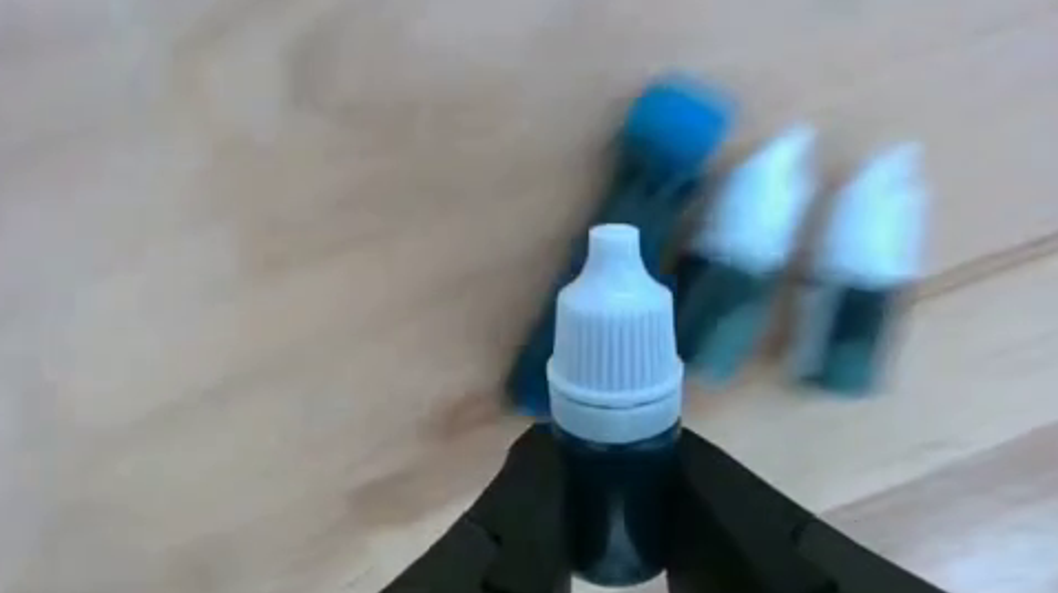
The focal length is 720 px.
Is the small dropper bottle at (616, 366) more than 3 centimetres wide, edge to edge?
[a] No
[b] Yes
a
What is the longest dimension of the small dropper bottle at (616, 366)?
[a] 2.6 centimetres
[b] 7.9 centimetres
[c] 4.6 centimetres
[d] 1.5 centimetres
c
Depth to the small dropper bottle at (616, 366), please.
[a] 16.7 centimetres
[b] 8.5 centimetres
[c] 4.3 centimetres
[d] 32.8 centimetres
b
